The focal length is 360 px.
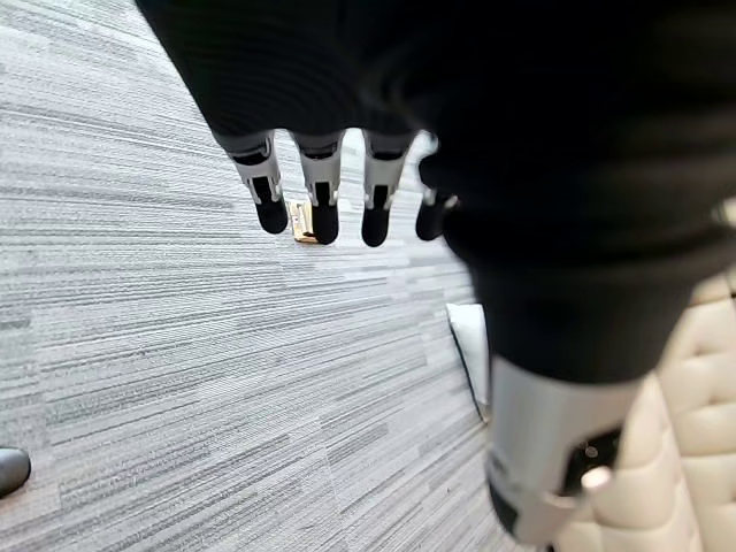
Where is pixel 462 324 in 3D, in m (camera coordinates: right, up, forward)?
(0.309, -0.099, 1.269)

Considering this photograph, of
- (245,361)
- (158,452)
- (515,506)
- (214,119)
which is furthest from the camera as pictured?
(245,361)

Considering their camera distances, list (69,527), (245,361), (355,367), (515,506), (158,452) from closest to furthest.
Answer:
(515,506) → (69,527) → (158,452) → (245,361) → (355,367)

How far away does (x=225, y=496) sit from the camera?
0.652 metres

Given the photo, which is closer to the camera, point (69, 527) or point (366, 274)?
point (69, 527)

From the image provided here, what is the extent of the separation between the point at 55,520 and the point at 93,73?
73.2cm

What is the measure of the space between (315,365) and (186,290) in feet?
1.057

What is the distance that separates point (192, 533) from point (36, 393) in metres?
0.326

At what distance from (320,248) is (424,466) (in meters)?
0.683

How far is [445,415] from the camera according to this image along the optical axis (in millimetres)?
1150

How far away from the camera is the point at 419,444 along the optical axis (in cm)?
103.9

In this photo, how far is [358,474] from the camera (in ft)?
2.846

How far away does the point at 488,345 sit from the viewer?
63 mm

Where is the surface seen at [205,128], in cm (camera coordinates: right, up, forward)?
(-36.5, 36.3, 77.5)

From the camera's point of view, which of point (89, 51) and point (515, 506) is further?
point (89, 51)

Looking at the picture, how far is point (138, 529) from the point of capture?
21.79 inches

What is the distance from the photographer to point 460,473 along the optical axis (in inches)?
44.95

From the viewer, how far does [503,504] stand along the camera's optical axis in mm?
77

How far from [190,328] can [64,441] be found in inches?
9.34

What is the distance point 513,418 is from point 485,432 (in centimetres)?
137.0

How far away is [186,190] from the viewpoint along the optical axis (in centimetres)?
71.8

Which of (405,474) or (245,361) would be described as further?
(405,474)

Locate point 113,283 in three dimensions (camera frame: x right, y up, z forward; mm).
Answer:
(-435, 23, 599)
